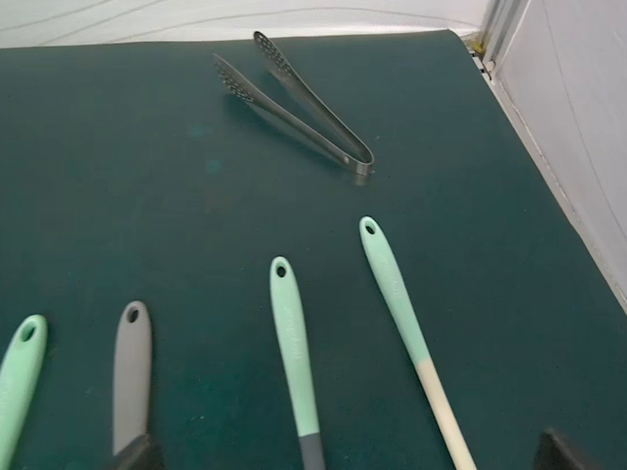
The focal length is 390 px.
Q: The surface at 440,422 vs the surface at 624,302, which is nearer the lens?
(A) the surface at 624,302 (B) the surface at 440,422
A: B
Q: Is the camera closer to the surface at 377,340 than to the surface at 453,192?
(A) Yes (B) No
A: A
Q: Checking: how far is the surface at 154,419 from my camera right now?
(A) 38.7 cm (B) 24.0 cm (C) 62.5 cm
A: B
